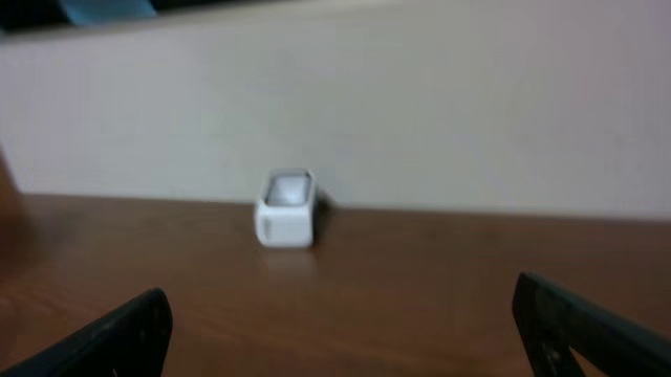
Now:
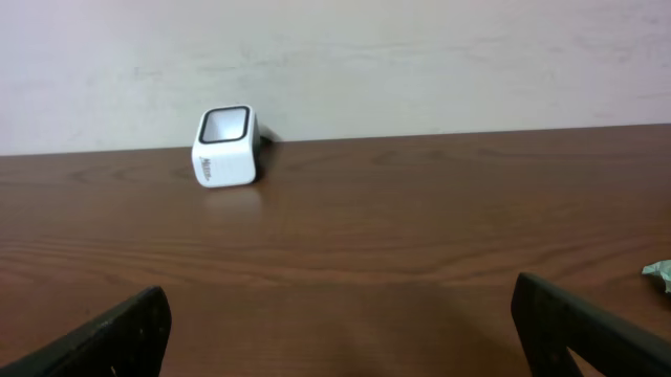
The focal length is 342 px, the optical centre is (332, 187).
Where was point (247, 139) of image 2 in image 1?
[307, 206]
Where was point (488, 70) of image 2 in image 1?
[546, 156]
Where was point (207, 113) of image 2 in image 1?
[272, 177]
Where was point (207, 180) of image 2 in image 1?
[267, 240]
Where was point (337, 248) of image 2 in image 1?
[387, 326]
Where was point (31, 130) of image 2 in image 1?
[121, 176]
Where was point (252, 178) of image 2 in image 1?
[308, 244]
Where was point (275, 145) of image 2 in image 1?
[331, 210]
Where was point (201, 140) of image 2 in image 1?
[266, 203]
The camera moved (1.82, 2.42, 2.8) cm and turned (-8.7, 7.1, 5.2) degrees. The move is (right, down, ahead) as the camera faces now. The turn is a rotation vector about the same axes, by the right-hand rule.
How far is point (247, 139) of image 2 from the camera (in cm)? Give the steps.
In image 1: (307, 206)
Lens distortion: small
With the camera's turn undone = (307, 206) rotated by (8.7, -7.1, -5.2) degrees = (263, 158)
Disparity in y = 158 - 139 = 19 px
Pixels from centre = 158 - 187 = -29 px
Depth = (focal length · move down - pixels from centre · move ahead) / disparity = (342 · 2.42 - (-29) · 2.8) / 19 = (827.64 - (-81.2)) / 19 = 908.84 / 19 = 47.8 cm
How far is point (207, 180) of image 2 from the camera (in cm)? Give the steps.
In image 1: (267, 240)
Lens distortion: small
With the camera's turn undone = (267, 240) rotated by (8.7, -7.1, -5.2) degrees = (226, 196)
Disparity in x = 226 - 207 = 19 px
Pixels from centre = 226 - 332 = -106 px
Depth = (focal length · move right - pixels from centre · move ahead) / disparity = (342 · 1.82 - (-106) · 2.8) / 19 = (622.44 - (-296.8)) / 19 = 919.24 / 19 = 48.4 cm
